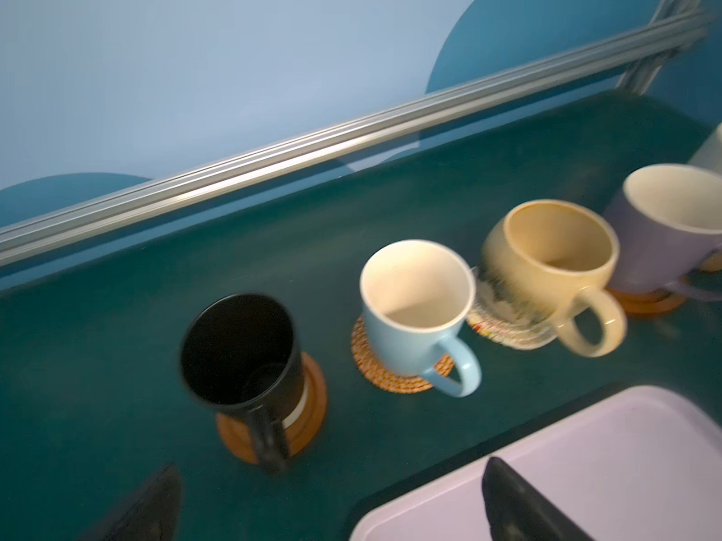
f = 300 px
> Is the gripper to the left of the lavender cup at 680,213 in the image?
Yes
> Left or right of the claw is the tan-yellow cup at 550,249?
Should be right.
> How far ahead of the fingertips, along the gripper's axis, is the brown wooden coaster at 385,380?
7 in ahead.
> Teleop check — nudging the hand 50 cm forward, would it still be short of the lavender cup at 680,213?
No
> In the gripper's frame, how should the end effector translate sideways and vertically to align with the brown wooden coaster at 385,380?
It's 2 in right and 4 in down in the gripper's frame.
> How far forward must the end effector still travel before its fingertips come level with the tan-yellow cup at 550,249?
Looks like 9 in.
